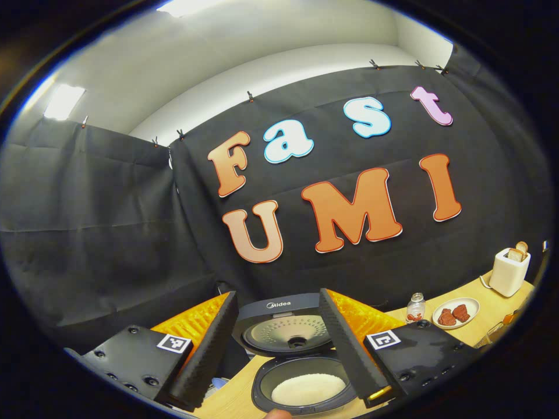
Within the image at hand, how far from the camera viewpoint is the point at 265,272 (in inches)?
34.94

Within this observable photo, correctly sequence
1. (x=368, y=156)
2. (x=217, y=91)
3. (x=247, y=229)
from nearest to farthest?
(x=368, y=156) < (x=247, y=229) < (x=217, y=91)

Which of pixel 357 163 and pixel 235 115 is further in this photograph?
pixel 235 115

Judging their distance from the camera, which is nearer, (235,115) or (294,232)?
(294,232)

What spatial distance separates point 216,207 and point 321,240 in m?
0.613

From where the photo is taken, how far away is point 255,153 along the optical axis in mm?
904

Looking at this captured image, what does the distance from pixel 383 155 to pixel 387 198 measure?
0.200m

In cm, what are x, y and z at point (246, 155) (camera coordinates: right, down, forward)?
(-17.3, -32.0, 92.6)

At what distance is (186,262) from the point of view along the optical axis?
879 millimetres

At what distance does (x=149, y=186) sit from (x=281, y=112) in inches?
34.06

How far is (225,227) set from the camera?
102.2cm

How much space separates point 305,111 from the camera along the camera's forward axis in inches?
31.58

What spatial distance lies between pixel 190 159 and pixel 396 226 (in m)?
1.229

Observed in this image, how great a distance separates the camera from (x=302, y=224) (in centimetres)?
79.4

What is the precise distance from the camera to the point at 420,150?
593mm

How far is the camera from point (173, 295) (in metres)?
0.685

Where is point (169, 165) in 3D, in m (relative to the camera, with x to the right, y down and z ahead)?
(-0.758, -0.347, 1.092)

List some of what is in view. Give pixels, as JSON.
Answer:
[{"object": "inner pot", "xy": [307, 389]}]
